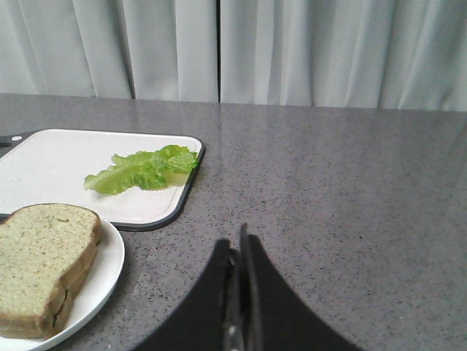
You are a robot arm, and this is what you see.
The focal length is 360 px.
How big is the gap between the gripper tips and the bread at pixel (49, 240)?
Right now, the bread at pixel (49, 240) is 30.6 cm from the gripper tips.
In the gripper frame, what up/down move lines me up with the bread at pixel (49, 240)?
The TCP, moving up or down in the gripper frame to center on the bread at pixel (49, 240), needs to go 12.3 cm down.
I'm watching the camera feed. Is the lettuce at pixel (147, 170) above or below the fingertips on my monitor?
In the photo, the lettuce at pixel (147, 170) is above the fingertips.
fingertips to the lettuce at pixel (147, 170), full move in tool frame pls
The fingertips will meet the lettuce at pixel (147, 170) after a gripper-frame move of 12.4 cm left, 10.9 cm down and 36.9 cm forward.
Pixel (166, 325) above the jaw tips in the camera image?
Nope.
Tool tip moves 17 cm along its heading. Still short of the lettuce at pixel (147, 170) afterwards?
Yep.
